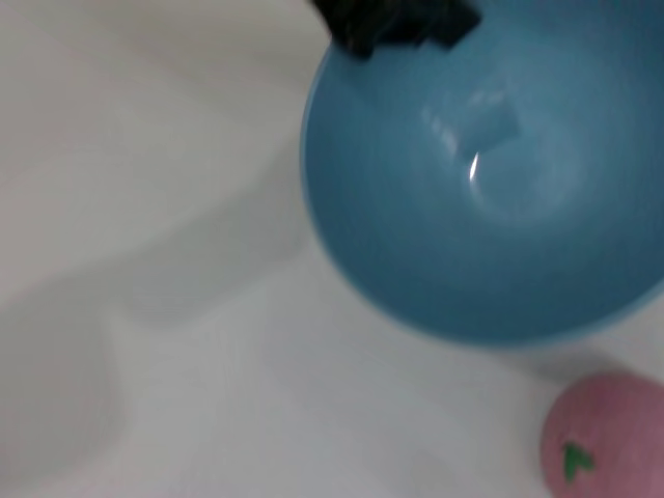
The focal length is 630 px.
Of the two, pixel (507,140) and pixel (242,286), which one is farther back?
pixel (242,286)

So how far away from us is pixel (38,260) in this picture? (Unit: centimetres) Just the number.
39.8

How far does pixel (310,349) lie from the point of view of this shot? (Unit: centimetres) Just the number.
32.5

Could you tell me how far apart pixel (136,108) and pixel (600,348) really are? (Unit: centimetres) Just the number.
33.8

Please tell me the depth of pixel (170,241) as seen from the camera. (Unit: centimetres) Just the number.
38.0

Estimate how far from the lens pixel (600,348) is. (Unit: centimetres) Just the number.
29.1

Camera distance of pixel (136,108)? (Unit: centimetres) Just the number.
44.6

